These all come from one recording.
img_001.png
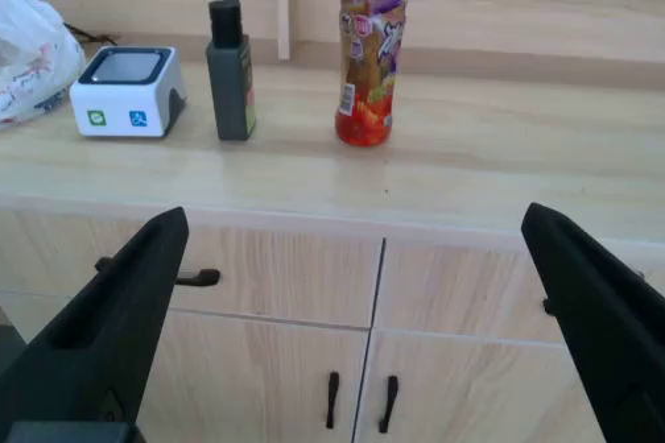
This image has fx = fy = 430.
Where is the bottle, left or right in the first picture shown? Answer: left
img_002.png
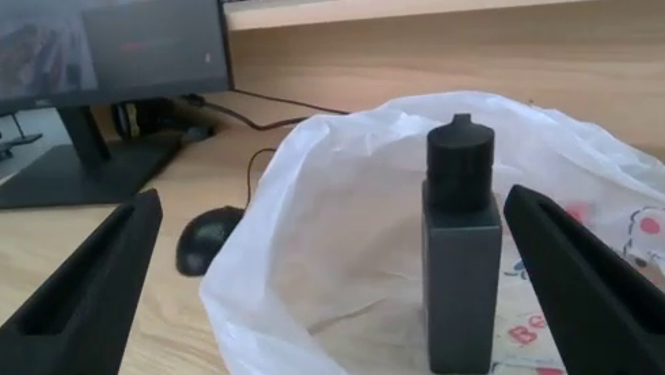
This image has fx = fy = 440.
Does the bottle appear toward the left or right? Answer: right
